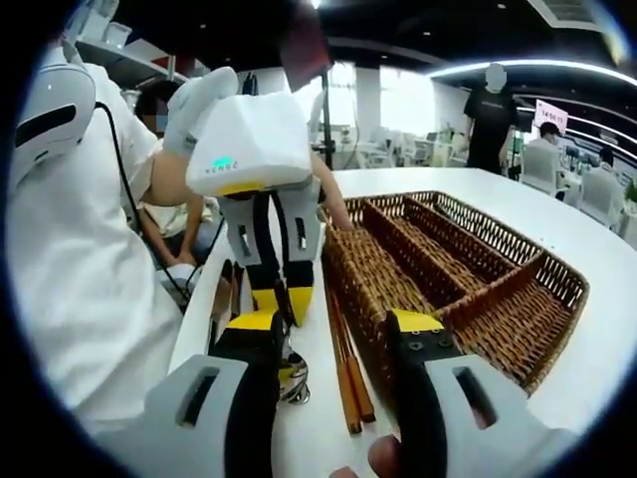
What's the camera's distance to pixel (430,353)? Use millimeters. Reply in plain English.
From the viewpoint of this photo, pixel (430,353) is 61 mm away.
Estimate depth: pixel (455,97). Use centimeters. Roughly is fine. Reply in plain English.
Pixel (455,97) appears at a camera distance of 371 cm.
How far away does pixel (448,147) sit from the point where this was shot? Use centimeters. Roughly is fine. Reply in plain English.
Pixel (448,147) has a depth from the camera of 301 cm.
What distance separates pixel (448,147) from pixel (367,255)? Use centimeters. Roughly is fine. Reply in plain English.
Measured in 3D, the distance from pixel (448,147) to pixel (367,255) is 363 cm.
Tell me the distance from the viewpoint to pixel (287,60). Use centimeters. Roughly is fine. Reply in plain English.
The camera sees pixel (287,60) at a depth of 89 cm.
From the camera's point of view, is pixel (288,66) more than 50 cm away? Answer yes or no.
yes
